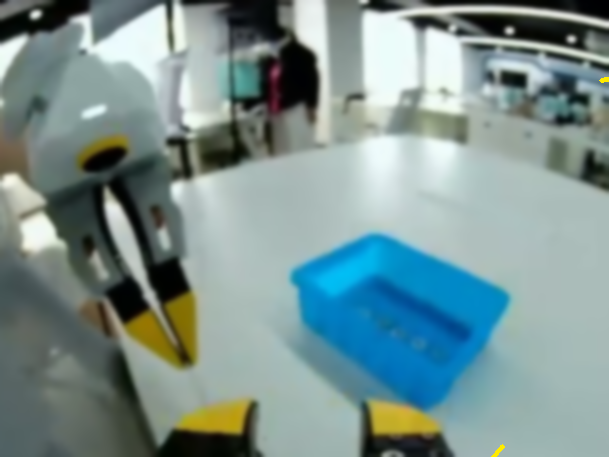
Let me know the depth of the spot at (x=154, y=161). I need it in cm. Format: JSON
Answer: {"estimate_cm": 17.2}
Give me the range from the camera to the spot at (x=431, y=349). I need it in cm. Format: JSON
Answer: {"estimate_cm": 25.5}
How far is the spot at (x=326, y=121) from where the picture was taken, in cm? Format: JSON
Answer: {"estimate_cm": 381.2}
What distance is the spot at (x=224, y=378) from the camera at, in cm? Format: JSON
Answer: {"estimate_cm": 24.4}
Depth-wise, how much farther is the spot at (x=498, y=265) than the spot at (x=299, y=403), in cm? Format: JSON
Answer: {"estimate_cm": 15.0}
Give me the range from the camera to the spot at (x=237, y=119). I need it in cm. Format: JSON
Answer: {"estimate_cm": 224.1}
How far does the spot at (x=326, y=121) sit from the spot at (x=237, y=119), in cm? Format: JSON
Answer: {"estimate_cm": 182.5}
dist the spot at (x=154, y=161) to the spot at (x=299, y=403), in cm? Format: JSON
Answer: {"estimate_cm": 20.0}
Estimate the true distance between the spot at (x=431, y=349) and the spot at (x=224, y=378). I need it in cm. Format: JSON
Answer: {"estimate_cm": 18.3}
